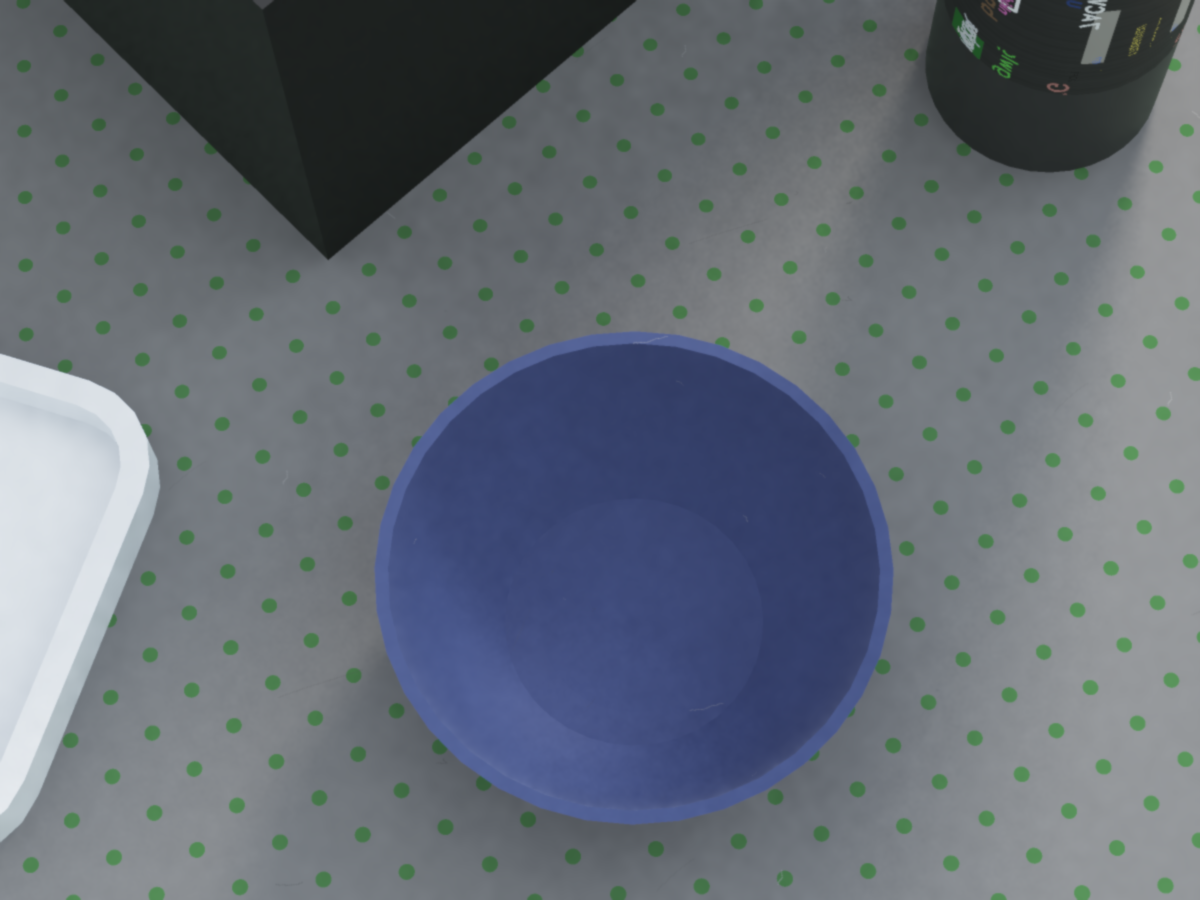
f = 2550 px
1. Estimate the distance from the camera to the bowl near 634,577. (in cm) A rough figure will do. Leave out the unit.
60
2. how far away is the bowl near 634,577 from pixel 1002,23
(in cm) A rough figure will do. Leave out the unit.
15
3. Range to pixel 78,99? (in cm) A rough figure will do. Leave out the unit.
66
4. What depth does the camera see pixel 766,552 at? (in cm) A rough figure will do. Leave out the unit.
60
5. Estimate the distance from the camera to pixel 785,461. (in cm) A rough figure will do. Leave out the unit.
59
6. Straight-line distance, pixel 766,552 to pixel 653,752? (in cm) A rough figure will do. Leave out the unit.
5
7. Estimate the camera's range to pixel 317,80. (in cm) A rough figure will do. Leave out the unit.
57
